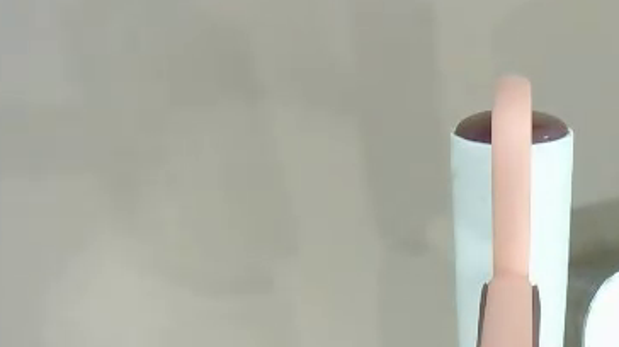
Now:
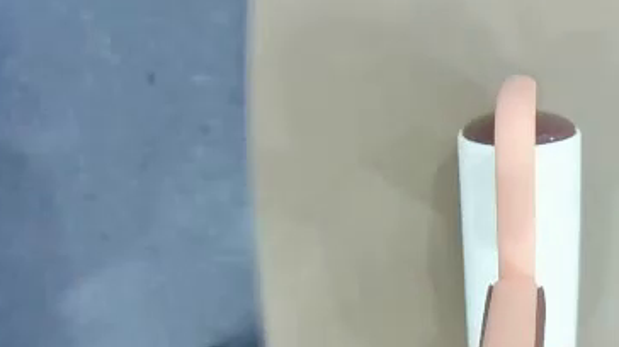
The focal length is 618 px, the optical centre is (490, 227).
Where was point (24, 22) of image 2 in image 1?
out of view
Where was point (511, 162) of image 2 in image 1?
moved
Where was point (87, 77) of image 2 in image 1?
out of view
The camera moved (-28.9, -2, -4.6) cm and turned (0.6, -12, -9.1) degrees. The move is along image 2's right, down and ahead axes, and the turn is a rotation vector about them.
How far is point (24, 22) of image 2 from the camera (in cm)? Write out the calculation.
Same point in image 1: out of view, so can't triangulate
Depth ≈ 80.3 cm
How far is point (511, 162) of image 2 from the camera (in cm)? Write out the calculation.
Same point in image 1: it moved, so can't triangulate
Depth ≈ 18.2 cm
